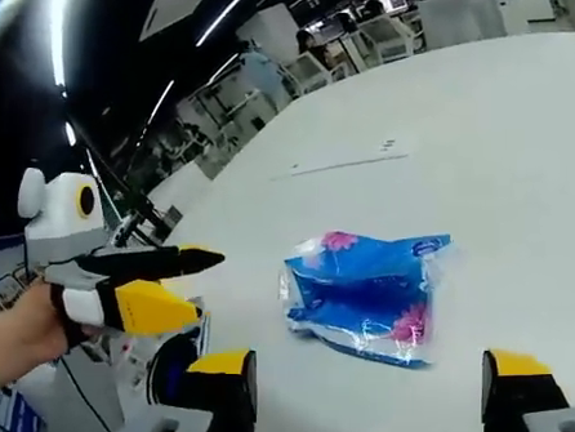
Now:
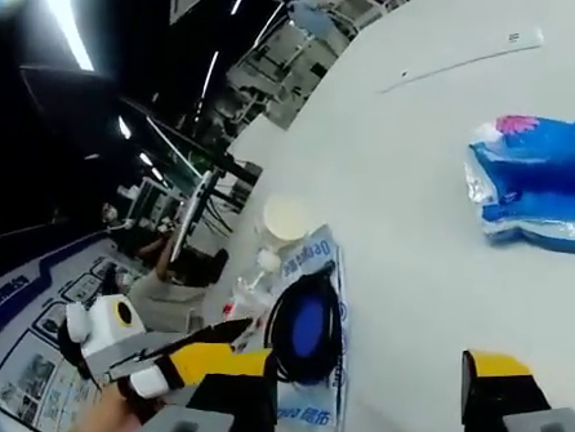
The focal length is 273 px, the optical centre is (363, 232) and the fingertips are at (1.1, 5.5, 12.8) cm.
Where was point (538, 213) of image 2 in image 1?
[329, 321]
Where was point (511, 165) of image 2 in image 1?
[311, 281]
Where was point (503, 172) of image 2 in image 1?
[309, 283]
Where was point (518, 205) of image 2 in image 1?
[317, 312]
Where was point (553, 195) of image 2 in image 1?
[345, 307]
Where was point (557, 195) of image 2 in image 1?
[350, 307]
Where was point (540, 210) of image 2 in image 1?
[331, 319]
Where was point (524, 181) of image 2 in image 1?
[326, 292]
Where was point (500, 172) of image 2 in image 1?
[307, 283]
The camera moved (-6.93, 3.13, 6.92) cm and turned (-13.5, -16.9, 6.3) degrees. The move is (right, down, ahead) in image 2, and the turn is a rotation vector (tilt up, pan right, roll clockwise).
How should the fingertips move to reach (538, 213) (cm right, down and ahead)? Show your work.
In image 1: (329, 321)
Lens distortion: too large to triangulate
Estimated depth ≈ 14.7 cm
Right of the camera ≈ 11.1 cm
Down from the camera ≈ -1.2 cm
From the fingertips = (right, down, depth) - fingertips = (11.1, -1.2, 14.7) - (1.1, 5.5, 12.8) = (10.0, -6.7, 1.9) cm
Between the fingers? no
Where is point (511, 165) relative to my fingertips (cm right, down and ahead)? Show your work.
In image 1: (311, 281)
Lens distortion: too large to triangulate
Estimated depth ≈ 15.3 cm
Right of the camera ≈ 9.5 cm
Down from the camera ≈ -4.3 cm
From the fingertips = (right, down, depth) - fingertips = (9.5, -4.3, 15.3) - (1.1, 5.5, 12.8) = (8.4, -9.8, 2.5) cm
Between the fingers? no
